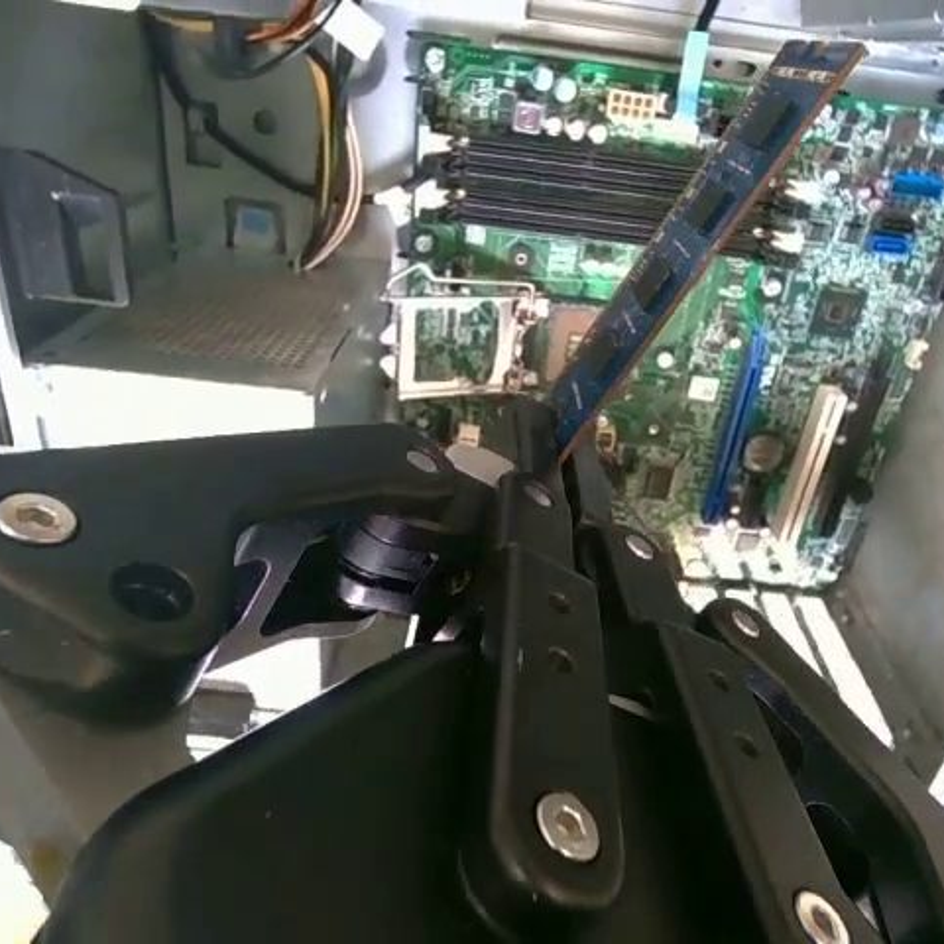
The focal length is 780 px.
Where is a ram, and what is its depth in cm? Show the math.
Location: (695, 227)
Opposite edges: (555, 420), (828, 43)
Size in pixels = sqrt((828 - 555)^2 + (420 - 43)^2) = 465 px
True size ≈ 8.0 cm
Depth = focal length * true size / size in pixels = 780 * 8.0 / 465 = 13.4 cm
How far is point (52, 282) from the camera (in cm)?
20.8
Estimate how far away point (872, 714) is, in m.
0.355
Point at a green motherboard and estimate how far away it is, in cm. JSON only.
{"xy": [832, 297], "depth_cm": 34.9}
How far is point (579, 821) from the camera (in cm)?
6.4
